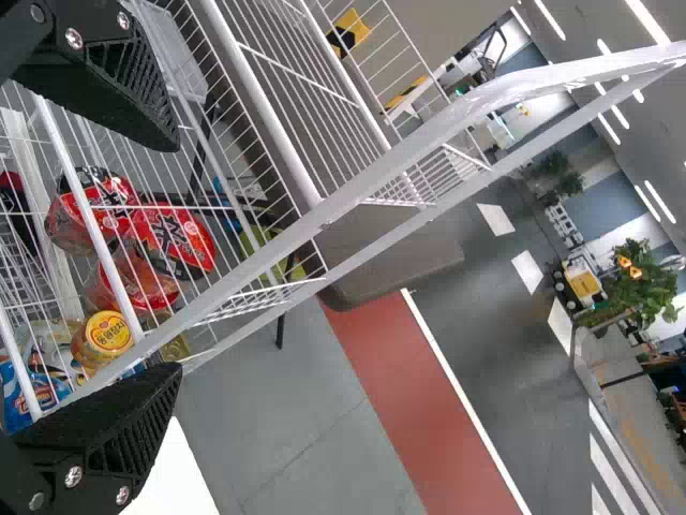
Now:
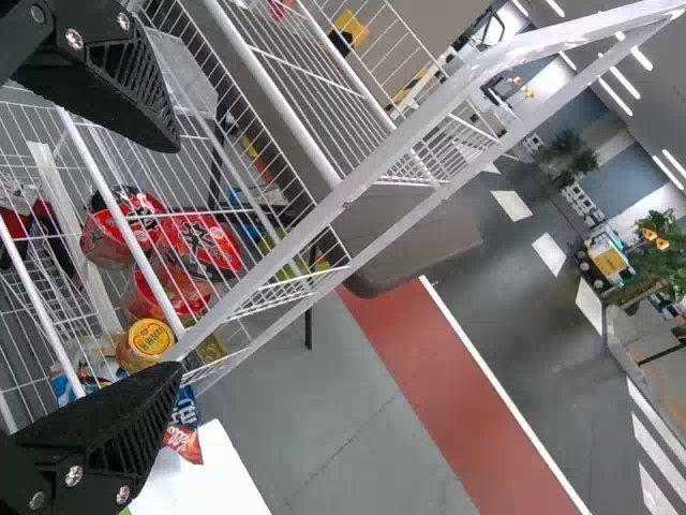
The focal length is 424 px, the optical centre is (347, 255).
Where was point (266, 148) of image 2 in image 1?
[252, 145]
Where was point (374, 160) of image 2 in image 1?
[361, 183]
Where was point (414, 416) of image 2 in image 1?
[378, 425]
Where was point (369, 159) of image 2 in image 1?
[355, 181]
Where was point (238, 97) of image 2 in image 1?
[228, 88]
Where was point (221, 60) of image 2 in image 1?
[213, 48]
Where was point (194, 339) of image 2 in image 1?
[151, 346]
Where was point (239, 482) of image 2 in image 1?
[192, 484]
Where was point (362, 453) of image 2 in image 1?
[323, 458]
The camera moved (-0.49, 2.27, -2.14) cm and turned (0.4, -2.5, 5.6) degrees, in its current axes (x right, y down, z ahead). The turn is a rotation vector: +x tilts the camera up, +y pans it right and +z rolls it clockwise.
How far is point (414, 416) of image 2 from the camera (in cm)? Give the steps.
Match in image 1: (378, 425)
Lens distortion: small
Corrected for the turn = (378, 425) rotated by (-0.4, 2.5, -5.6) degrees = (414, 425)
Disparity in y = 425 − 416 = 9 px, too small to triangulate
Estimated depth ≈ 179.9 cm
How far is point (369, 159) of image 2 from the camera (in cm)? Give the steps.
Match in image 1: (355, 181)
Lens distortion: small
Corrected for the turn = (355, 181) rotated by (-0.4, 2.5, -5.6) degrees = (366, 183)
Disparity in y = 183 − 159 = 24 px
Pixels from centre = 183 − 255 = -72 px
Depth = (focal length × move down − pixels from centre × move ahead) ÷ disparity = (424 × 2.27 − (-72) × (-2.14)) ÷ 24 = (962.48 − 154.08) ÷ 24 = 808.4 ÷ 24 = 33.7 cm
